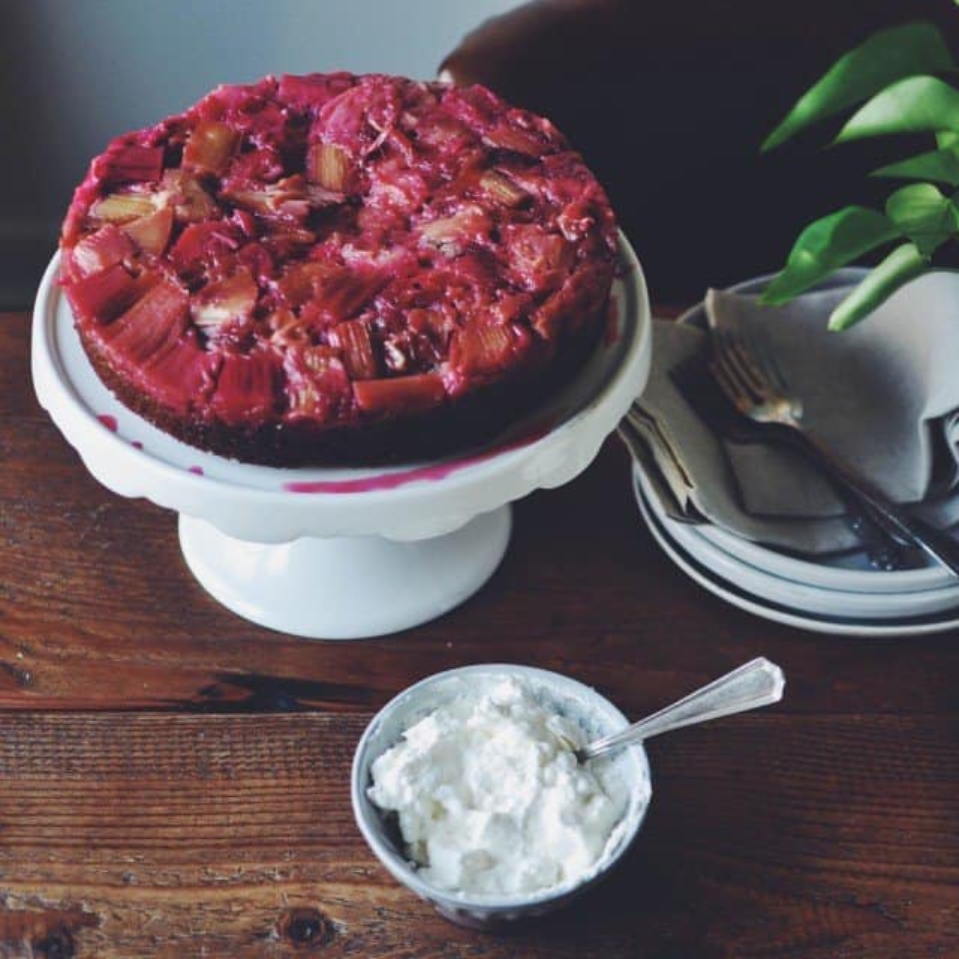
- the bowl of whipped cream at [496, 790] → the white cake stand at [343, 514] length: 13.1 cm
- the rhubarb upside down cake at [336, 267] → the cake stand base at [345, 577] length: 16.0 cm
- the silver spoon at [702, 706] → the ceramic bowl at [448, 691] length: 10.8 cm
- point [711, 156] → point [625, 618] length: 40.9 cm
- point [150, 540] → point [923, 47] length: 43.7 cm
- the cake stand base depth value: 100.9 cm
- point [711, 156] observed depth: 132.3 cm
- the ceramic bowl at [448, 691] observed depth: 90.8 cm
